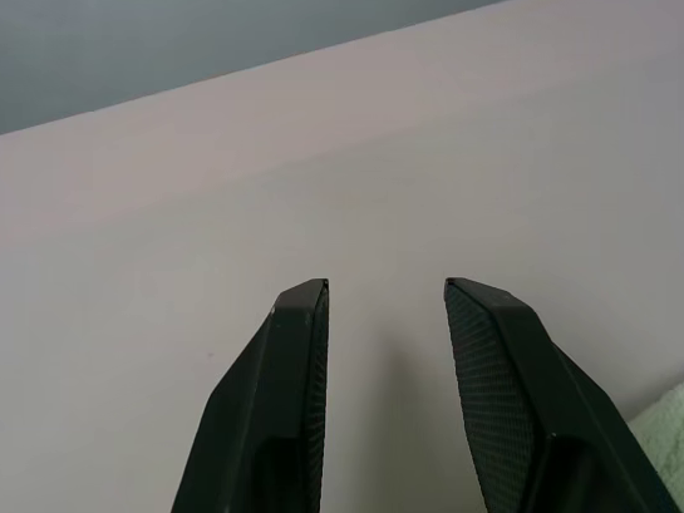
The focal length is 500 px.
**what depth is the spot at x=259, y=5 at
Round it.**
~45 centimeters

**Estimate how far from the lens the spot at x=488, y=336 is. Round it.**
~8 centimeters

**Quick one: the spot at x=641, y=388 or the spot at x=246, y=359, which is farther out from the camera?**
the spot at x=641, y=388

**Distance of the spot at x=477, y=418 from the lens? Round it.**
~8 centimeters

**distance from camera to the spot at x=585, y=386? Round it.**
~7 centimeters

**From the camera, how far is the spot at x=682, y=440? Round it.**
~11 centimeters

